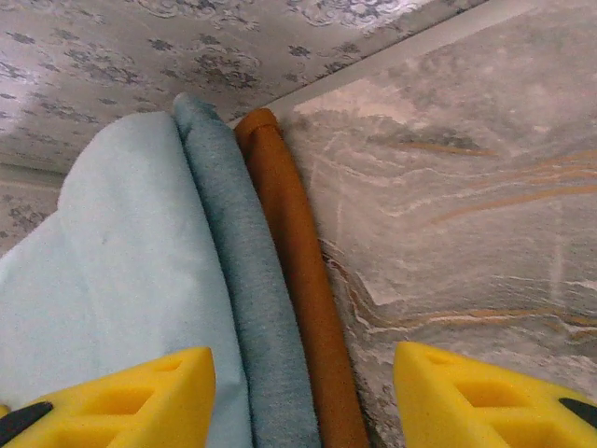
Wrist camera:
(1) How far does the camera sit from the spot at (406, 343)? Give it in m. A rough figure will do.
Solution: 0.09 metres
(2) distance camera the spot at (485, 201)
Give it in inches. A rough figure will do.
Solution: 6 inches
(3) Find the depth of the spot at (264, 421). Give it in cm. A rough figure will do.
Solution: 17 centimetres
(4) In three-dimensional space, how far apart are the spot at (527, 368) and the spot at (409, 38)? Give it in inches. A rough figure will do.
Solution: 6 inches
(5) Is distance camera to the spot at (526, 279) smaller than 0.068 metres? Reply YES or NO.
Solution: NO
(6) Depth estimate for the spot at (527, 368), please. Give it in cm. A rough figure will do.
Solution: 13 centimetres
